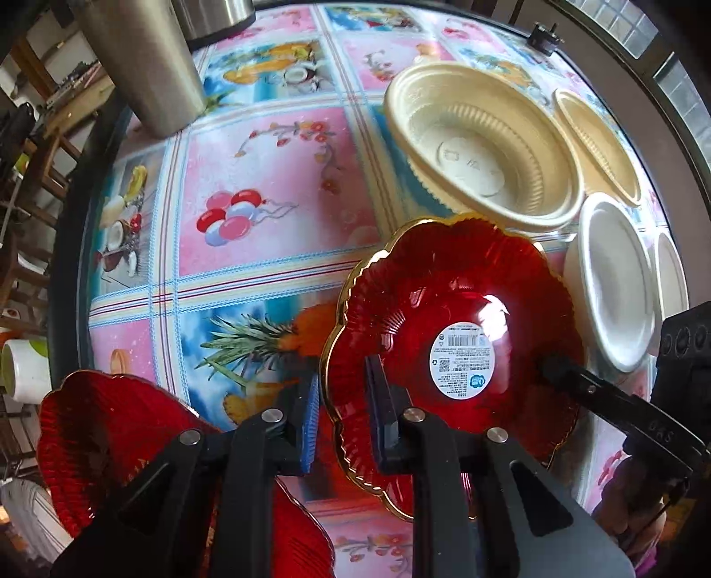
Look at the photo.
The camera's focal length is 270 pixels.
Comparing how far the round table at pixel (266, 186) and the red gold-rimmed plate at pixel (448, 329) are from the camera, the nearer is the red gold-rimmed plate.
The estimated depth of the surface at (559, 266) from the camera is 15.9 cm.
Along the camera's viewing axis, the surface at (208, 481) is 5.8 cm out.
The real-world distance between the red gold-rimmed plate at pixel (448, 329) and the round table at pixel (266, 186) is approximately 14.1 cm.
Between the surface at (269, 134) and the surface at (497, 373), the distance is 22.2 cm.
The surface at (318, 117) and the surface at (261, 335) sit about 16.3 cm from each other.
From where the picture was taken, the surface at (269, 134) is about 17.4 cm away.
